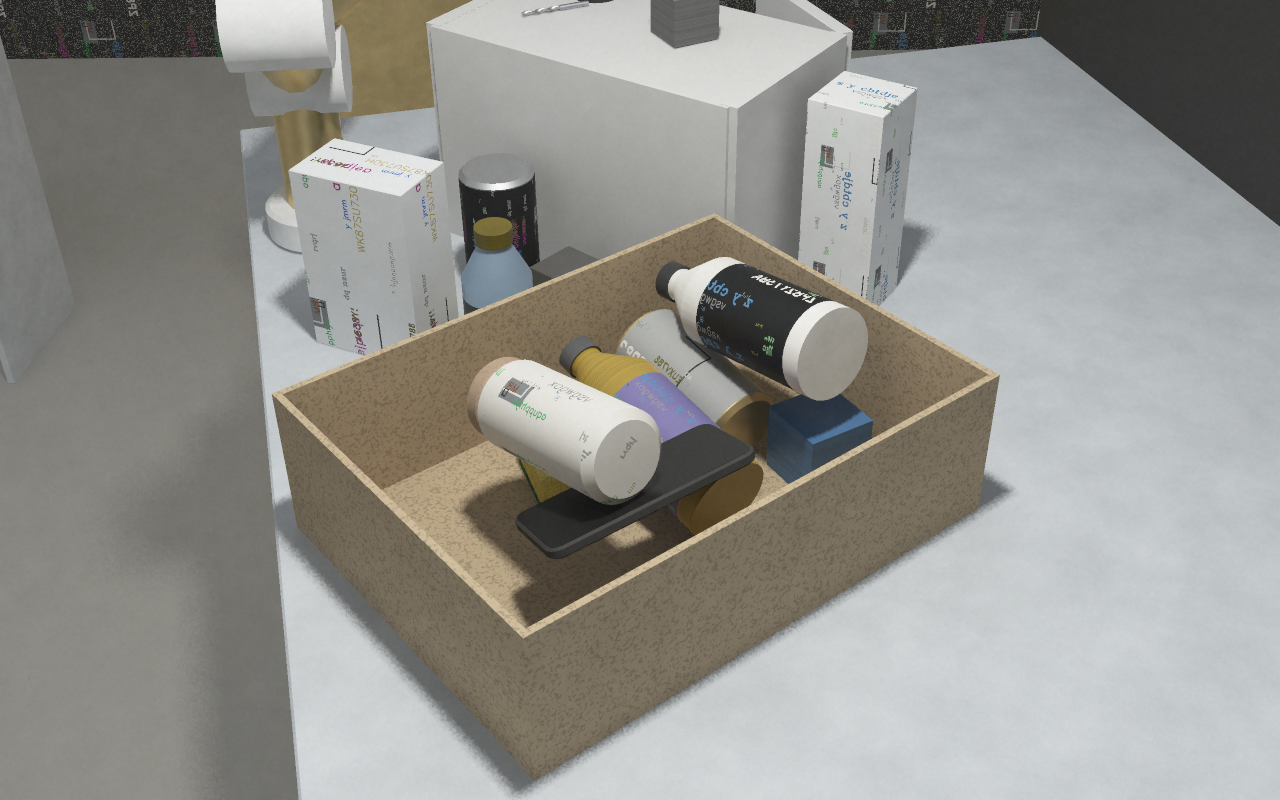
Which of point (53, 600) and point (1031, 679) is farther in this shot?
point (53, 600)

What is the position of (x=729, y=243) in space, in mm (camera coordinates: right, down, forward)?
(73, -127, 1191)

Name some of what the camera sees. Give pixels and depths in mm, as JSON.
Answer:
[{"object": "box", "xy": [374, 244], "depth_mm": 1174}, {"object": "block", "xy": [812, 434], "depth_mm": 1060}]

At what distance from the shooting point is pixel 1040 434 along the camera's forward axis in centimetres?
115.2

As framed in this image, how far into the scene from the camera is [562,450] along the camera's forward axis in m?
0.912

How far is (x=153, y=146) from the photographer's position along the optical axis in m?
3.707

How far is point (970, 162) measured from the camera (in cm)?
153.2

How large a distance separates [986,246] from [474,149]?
1.609ft

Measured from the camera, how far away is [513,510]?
1.079 meters

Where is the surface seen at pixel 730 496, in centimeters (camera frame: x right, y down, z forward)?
(6.2, 6.7, 101.2)

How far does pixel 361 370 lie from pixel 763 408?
0.298 m

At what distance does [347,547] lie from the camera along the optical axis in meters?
0.996

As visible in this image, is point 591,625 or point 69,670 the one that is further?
point 69,670

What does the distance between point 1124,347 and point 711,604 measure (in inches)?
20.78

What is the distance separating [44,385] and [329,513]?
2.092m

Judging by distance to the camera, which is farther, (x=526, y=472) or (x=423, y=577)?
(x=526, y=472)

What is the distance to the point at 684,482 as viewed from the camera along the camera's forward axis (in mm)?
931

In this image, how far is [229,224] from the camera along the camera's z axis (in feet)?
11.071
